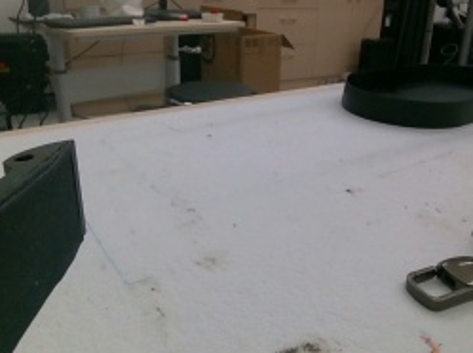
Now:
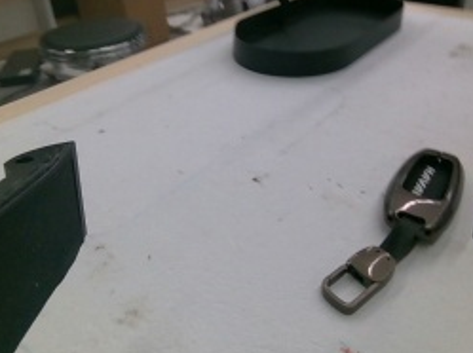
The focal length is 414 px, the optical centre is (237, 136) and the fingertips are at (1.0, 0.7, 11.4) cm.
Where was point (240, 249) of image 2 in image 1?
[324, 237]
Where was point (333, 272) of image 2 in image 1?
[420, 270]
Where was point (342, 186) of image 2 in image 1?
[441, 212]
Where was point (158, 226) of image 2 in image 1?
[247, 206]
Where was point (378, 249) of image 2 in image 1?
out of view
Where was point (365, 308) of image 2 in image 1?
[454, 310]
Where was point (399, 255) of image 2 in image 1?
out of view
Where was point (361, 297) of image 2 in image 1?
[450, 295]
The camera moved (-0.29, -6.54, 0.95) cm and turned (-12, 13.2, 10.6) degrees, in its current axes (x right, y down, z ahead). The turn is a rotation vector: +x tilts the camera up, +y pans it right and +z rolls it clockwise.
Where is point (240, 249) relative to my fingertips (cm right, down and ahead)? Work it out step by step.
Match in image 1: (324, 237)
Lens distortion: small
Corrected for the turn = (324, 237) rotated by (12, -13.2, -10.6) degrees = (235, 139)
Parallax in y = 139 − 249 = -110 px
Pixels from centre = 139 − 136 = 3 px
Depth = (focal length × move down − pixels from centre × move ahead) / parallax = (414 × (-6.54) − 3 × 0.95) / (-110) = (-2707.56 − 2.85) / (-110) = -2710.41 / (-110) = 24.6 cm
Right of the camera = (x − centre x) × depth / focal length = (240 − 237) × 24.6 / 414 = 0.2 cm
Down from the camera = (y − centre y) × depth / focal length = (249 − 136) × 24.6 / 414 = 6.7 cm
Offset = (right, down, depth) − fingertips = (0.2, 6.7, 24.6) − (1.0, 0.7, 11.4) = (-0.8, 6.0, 13.2) cm
Between the fingers? no
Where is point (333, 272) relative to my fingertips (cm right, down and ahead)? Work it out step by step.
Match in image 1: (420, 270)
Lens distortion: small
Corrected for the turn = (420, 270) rotated by (12, -13.2, -10.6) degrees = (322, 150)
Parallax in y = 150 − 272 = -122 px
Pixels from centre = 150 − 136 = 14 px
Depth = (focal length × move down − pixels from centre × move ahead) / parallax = (414 × (-6.54) − 14 × 0.95) / (-122) = (-2707.56 − 13.3) / (-122) = -2720.86 / (-122) = 22.3 cm
Right of the camera = (x − centre x) × depth / focal length = (333 − 237) × 22.3 / 414 = 5.2 cm
Down from the camera = (y − centre y) × depth / focal length = (272 − 136) × 22.3 / 414 = 7.3 cm
Offset = (right, down, depth) − fingertips = (5.2, 7.3, 22.3) − (1.0, 0.7, 11.4) = (4.2, 6.6, 10.9) cm
Between the fingers? no
